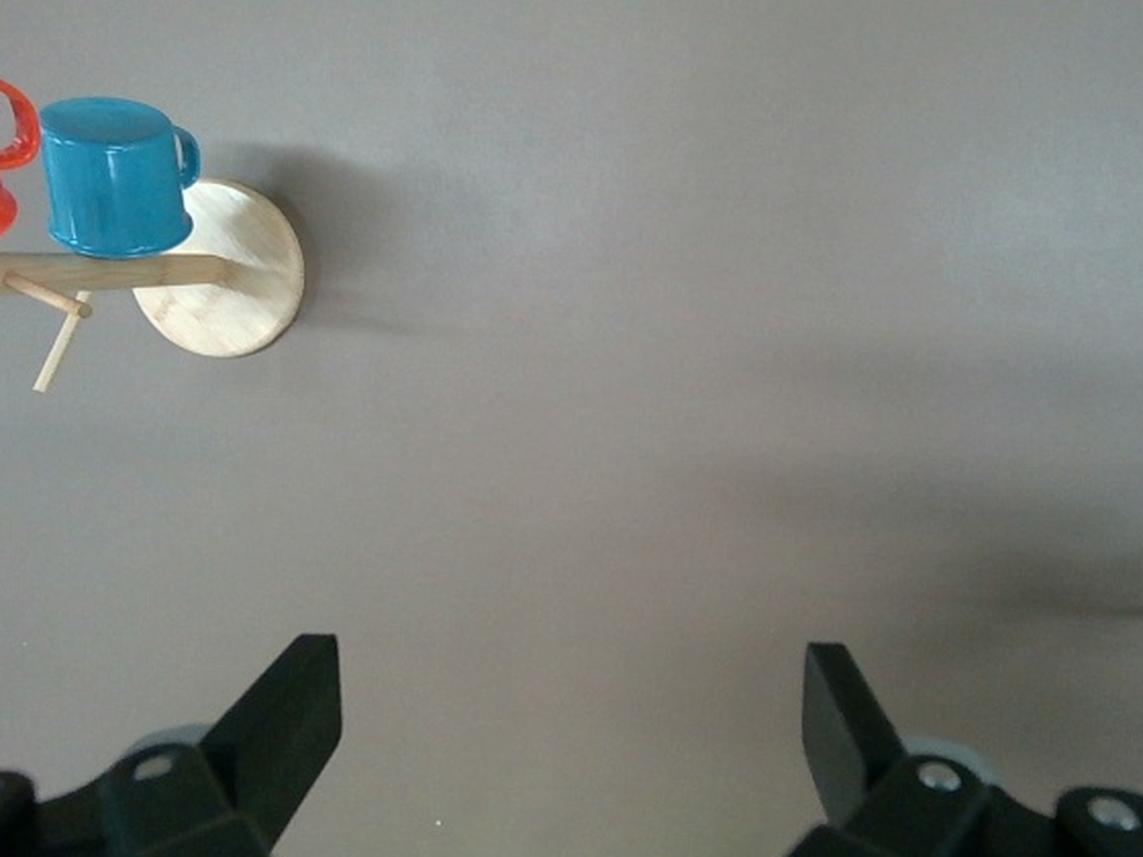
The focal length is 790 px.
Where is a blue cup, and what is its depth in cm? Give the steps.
Location: (119, 174)
Edges: (116, 99), (129, 255)
Apparent size = √((129 − 116)² + (255 − 99)²) = 157 px
True size ≈ 8.8 cm
Distance from the camera = focal length × true size ÷ apparent size = 790 × 8.8 ÷ 157 = 44.3 cm
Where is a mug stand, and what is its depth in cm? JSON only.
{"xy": [223, 292], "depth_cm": 57.8}
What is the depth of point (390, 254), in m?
0.580
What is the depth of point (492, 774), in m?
0.649
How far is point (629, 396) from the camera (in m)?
0.590
